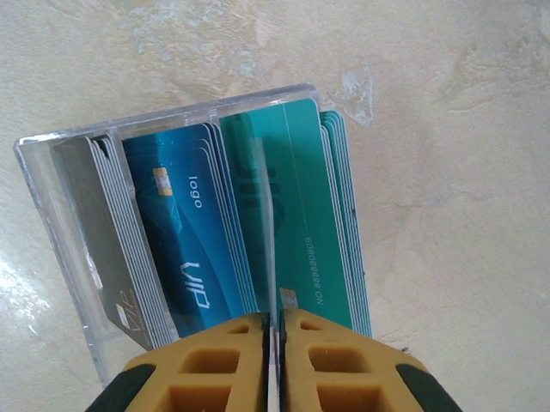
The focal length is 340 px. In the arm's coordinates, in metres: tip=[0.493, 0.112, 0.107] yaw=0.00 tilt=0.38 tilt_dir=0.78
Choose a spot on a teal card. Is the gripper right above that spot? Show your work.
Teal card: pixel (310, 266)
Going straight down, the gripper lands at: (253, 281)
Gap right in the picture ≈ 0.020 m
Gap up in the picture ≈ 0.006 m
Picture right, in the arm's axes = (cos(yaw), sin(yaw)) = (cos(0.00), sin(0.00)) = (1.000, 0.000)
Picture up, in the arm's axes = (-sin(yaw), cos(yaw)) = (0.000, 1.000)
Move = gap right × picture right + gap up × picture up = 0.020 × (1.000, 0.000) + 0.006 × (0.000, 1.000) = (0.020, 0.006) m
Target = tip + move = (0.493, 0.112) + (0.020, 0.006) = (0.513, 0.118) m
Distance to move = √(0.020² + 0.006²) = 0.021 m
Lined up (within 0.02 m)? 0.021 ≥ 0.02, so no
